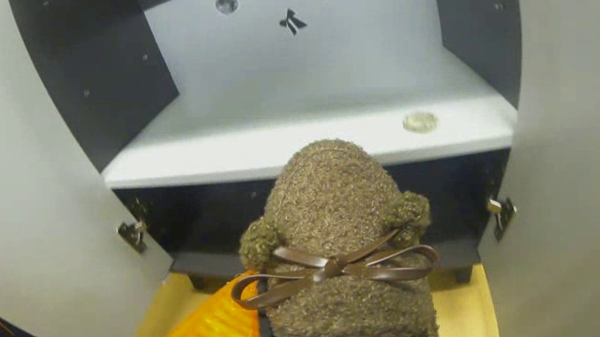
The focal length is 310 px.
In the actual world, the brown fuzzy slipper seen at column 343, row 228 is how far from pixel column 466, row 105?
I get 24.1 centimeters.
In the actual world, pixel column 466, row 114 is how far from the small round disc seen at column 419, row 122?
I get 5.1 centimeters.
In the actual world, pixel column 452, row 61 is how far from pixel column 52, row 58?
I get 53.9 centimeters.
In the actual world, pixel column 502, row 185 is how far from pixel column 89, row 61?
I get 52.3 centimeters.
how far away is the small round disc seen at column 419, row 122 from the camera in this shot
The camera is 26.9 centimeters from the small round disc seen at column 419, row 122.
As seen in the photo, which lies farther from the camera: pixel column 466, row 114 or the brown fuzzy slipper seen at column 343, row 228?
Pixel column 466, row 114 is the more distant one.
